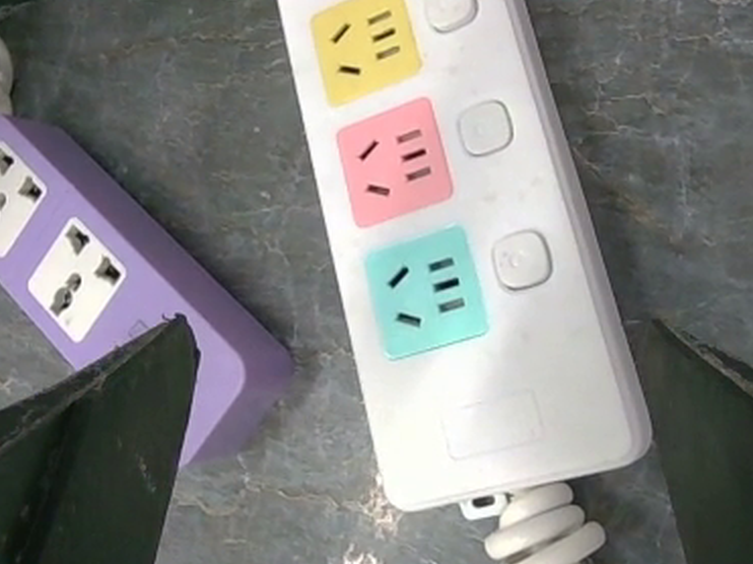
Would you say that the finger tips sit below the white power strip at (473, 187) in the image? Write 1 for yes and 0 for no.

1.

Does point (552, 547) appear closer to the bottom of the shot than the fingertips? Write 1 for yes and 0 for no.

1.

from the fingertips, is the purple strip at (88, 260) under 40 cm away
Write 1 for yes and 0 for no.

1

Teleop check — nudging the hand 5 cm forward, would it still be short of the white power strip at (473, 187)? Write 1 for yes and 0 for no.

1

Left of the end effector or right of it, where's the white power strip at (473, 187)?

Looks like right.

